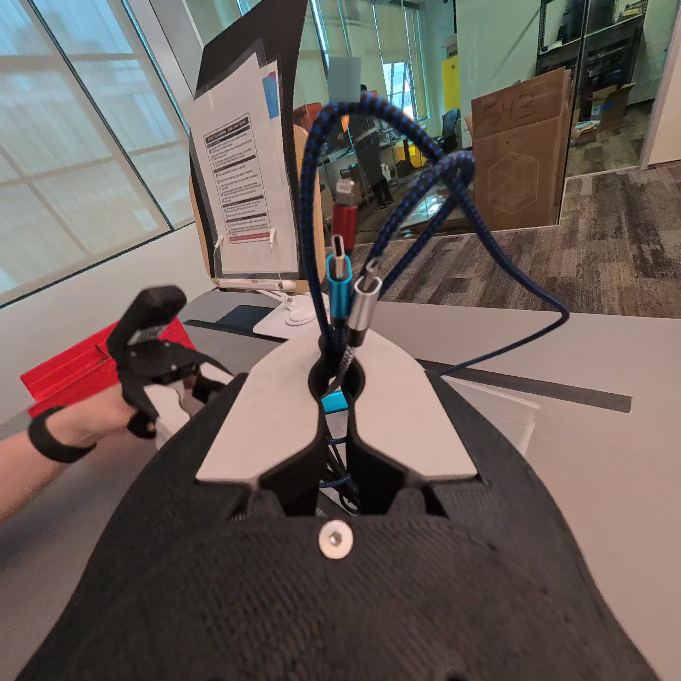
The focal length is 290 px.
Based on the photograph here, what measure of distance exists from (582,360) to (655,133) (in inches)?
144.63

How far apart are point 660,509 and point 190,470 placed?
355 mm

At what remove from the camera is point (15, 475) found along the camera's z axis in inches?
12.25

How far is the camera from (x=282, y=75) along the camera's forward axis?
38.1 centimetres

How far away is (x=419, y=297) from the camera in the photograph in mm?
1974

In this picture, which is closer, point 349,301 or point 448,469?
point 448,469

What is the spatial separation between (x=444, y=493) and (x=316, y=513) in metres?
0.291

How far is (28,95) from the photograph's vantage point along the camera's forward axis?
2.131 meters

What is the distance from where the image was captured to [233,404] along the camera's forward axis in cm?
8.3

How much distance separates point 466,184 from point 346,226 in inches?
1.34

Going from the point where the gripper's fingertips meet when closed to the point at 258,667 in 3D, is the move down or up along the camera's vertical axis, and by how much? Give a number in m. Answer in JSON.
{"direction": "down", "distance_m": 0.050}

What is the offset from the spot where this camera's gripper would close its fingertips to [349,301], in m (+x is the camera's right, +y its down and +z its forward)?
(0.004, -0.005, -0.059)

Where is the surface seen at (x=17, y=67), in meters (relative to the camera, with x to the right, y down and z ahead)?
(-2.347, -1.984, 2.074)

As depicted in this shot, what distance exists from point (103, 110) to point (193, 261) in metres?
1.380

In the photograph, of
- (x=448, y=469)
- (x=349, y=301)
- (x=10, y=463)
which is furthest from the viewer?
(x=10, y=463)

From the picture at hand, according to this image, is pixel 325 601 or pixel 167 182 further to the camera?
pixel 167 182

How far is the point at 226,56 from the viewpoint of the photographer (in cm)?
49.7

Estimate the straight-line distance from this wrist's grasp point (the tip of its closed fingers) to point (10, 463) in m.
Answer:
0.417

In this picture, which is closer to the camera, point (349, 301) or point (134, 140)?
point (349, 301)

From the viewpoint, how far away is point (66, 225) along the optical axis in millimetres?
2372

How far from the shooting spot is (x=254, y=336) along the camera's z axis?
2.181ft

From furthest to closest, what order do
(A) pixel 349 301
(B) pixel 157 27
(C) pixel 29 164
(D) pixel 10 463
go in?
(B) pixel 157 27 → (C) pixel 29 164 → (D) pixel 10 463 → (A) pixel 349 301

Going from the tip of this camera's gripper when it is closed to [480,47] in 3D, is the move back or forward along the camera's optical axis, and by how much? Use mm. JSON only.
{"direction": "forward", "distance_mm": 4797}

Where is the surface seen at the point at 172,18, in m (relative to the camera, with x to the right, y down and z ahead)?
(-1.498, -2.871, 2.548)

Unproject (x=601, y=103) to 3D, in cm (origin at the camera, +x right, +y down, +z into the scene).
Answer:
(354.9, -322.5, 388.7)

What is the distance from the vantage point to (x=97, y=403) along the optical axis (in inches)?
12.75

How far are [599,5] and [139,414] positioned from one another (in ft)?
22.822
